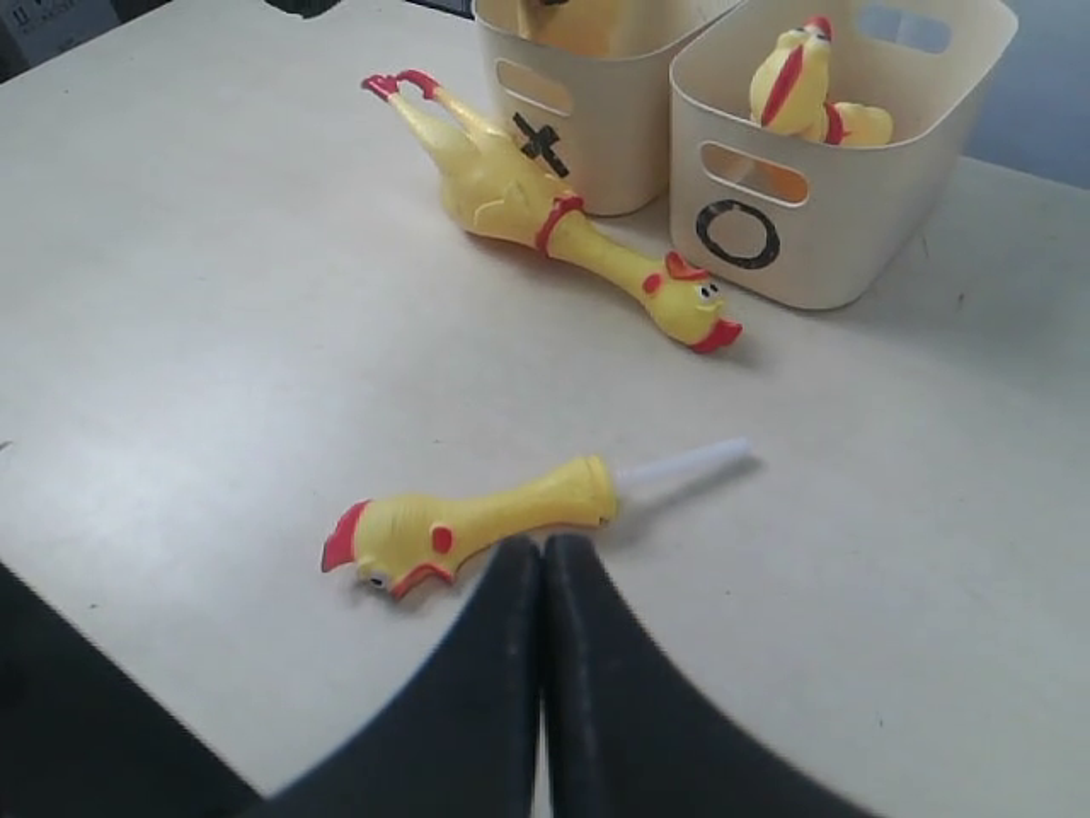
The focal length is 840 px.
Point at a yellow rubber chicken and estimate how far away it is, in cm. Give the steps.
Pixel: (501, 196)
Endpoints: (408, 126), (721, 347)
Apparent size = √((721 - 408)² + (347 - 126)²) = 383 px
Physical size ≈ 29.5 cm
Distance = focal length · physical size / apparent size = 840 · 29.5 / 383 = 64.7 cm
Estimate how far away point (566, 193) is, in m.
0.633
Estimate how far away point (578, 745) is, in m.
0.073
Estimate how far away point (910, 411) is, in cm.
54.4
